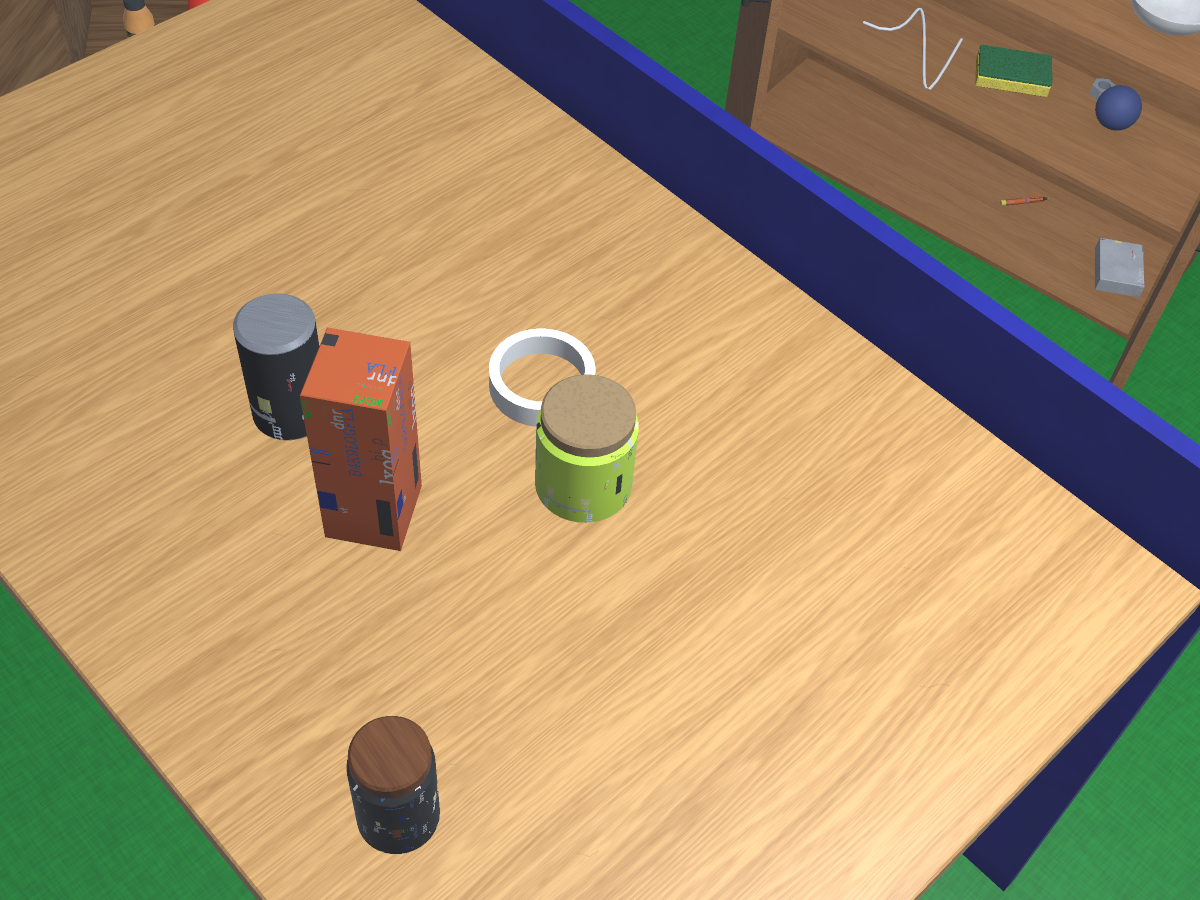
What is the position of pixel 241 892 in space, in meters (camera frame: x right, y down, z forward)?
(-0.414, 0.511, 1.701)

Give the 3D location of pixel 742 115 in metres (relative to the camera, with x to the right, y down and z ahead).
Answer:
(0.213, -0.500, 2.201)

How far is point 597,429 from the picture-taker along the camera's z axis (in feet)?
3.822

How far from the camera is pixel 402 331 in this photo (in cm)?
135.7

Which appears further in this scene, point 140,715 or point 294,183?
point 294,183

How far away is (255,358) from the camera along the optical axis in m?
1.187

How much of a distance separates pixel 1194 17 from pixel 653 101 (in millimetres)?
1021

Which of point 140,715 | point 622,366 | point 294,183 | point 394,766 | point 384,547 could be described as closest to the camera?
point 394,766

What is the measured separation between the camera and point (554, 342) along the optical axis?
1.335 m

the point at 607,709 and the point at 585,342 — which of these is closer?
the point at 607,709

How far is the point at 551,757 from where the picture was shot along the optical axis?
1108 millimetres

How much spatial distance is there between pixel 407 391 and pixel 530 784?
31.0cm

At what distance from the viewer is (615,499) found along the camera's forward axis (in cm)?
122.0

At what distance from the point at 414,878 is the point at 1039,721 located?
19.44 inches

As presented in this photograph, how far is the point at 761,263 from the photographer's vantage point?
1.433 metres

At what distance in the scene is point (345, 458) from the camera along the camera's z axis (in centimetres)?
112.1

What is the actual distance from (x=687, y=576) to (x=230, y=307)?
50.1 centimetres
